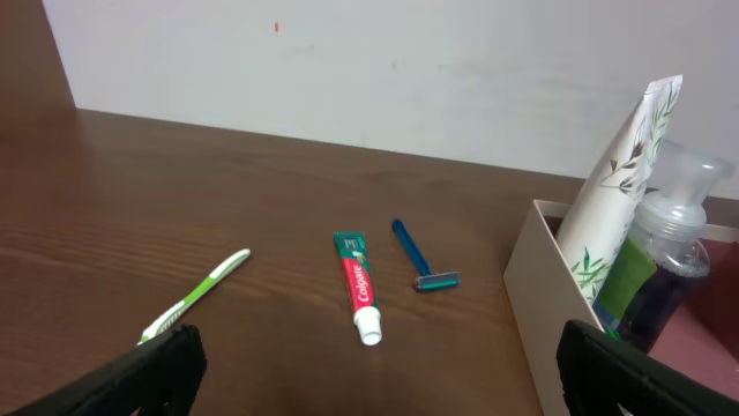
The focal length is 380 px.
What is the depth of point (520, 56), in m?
0.529
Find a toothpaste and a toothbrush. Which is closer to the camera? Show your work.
Toothpaste: at (350, 240), depth ≈ 38.7 cm
Toothbrush: at (229, 267), depth ≈ 34.0 cm
Comparison: 34.0 < 38.7
Closer to the camera: toothbrush
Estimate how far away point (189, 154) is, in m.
0.541
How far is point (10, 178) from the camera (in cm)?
44.0
